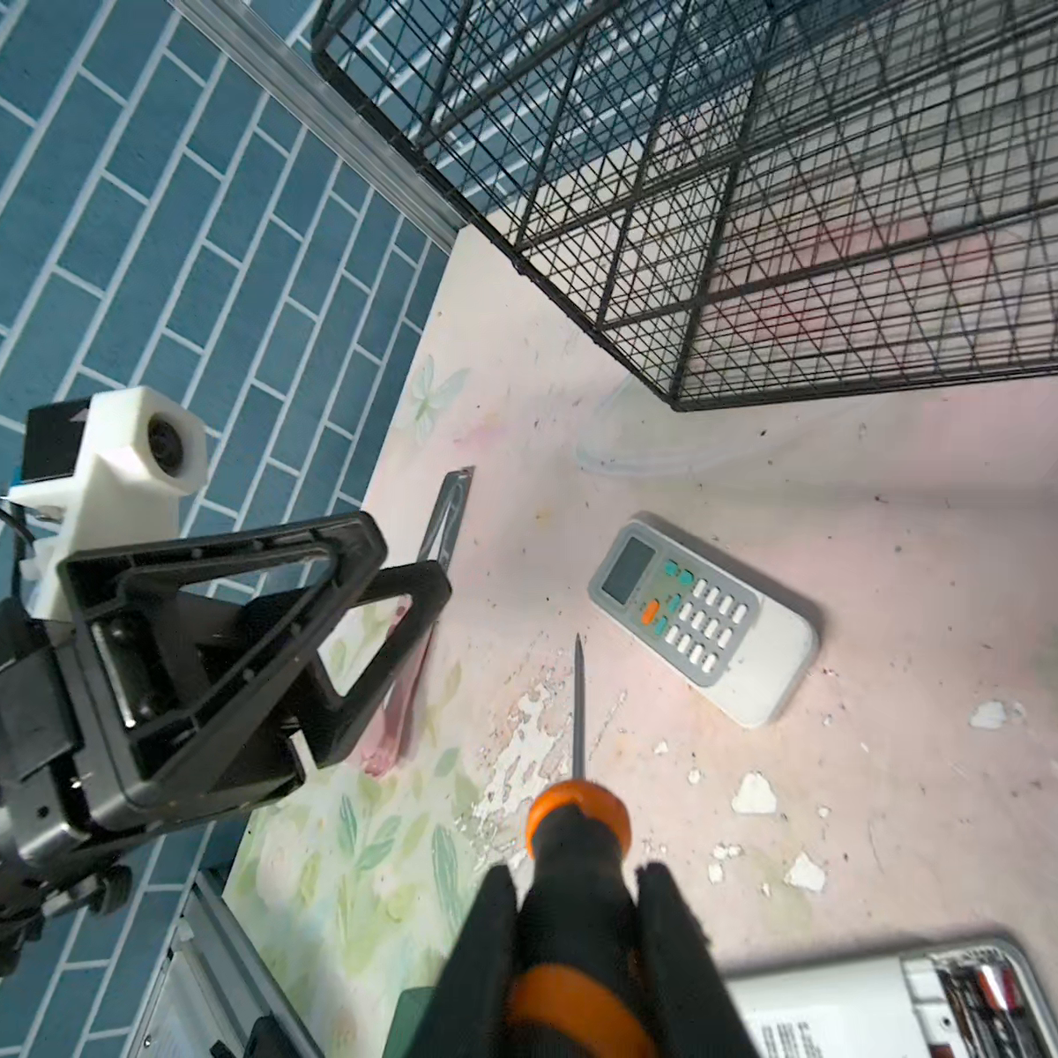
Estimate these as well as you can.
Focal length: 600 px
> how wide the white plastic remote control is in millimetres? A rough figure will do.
54 millimetres
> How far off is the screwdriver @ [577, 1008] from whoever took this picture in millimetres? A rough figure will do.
66 millimetres
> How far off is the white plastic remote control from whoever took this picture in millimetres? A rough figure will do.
293 millimetres
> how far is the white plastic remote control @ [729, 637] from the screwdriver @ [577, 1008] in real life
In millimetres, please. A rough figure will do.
240 millimetres
